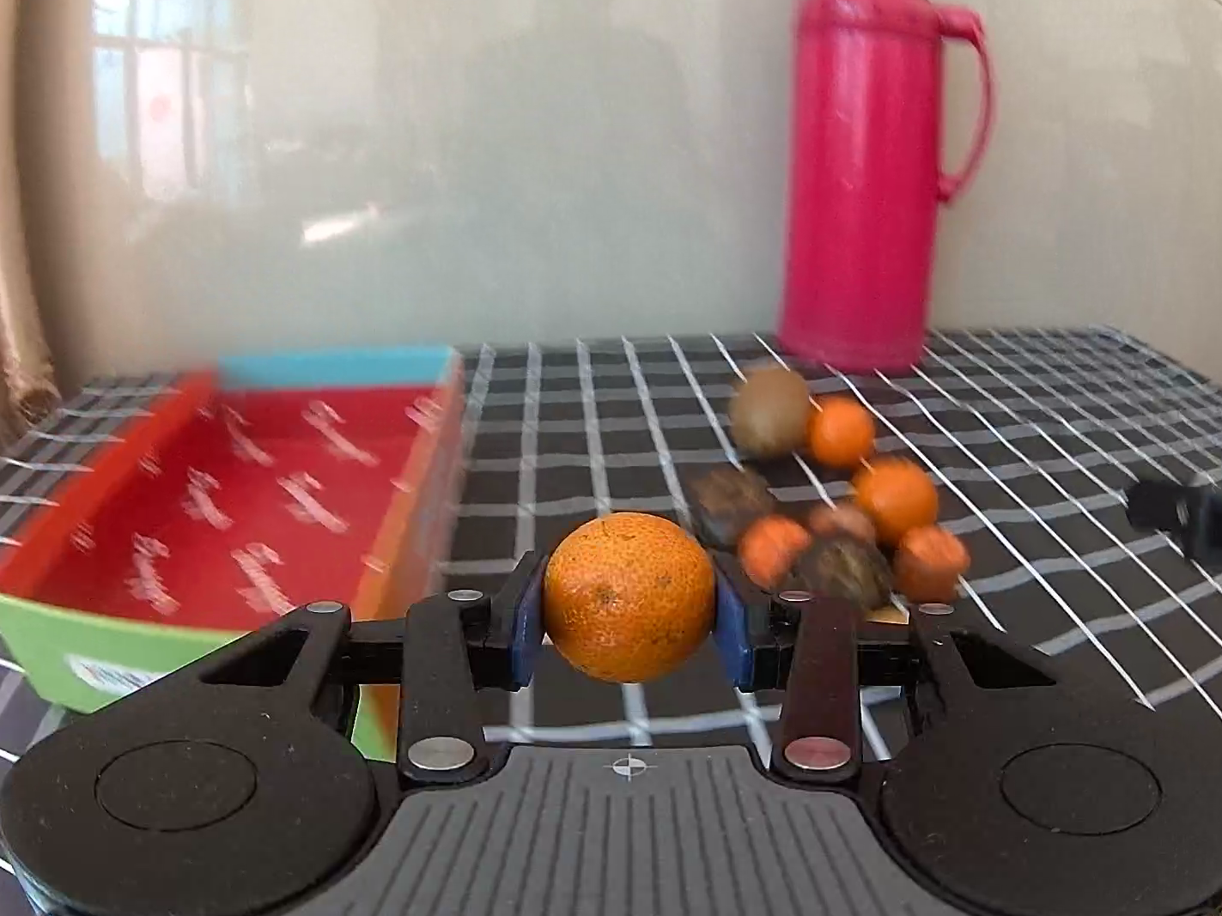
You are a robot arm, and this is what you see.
For the dark wrinkled fruit near 842,566 to get to the orange near 628,581, it must be dragged across the image to the left.
the depth move for the orange near 628,581 to reach the box near 270,485, relative to the camera, is farther
If the robot picked up the box near 270,485, it would carry it to the dark wrinkled fruit near 842,566 by moving it to the right in the frame.
toward the orange near 628,581, the camera-relative depth direction for the dark wrinkled fruit near 842,566: closer
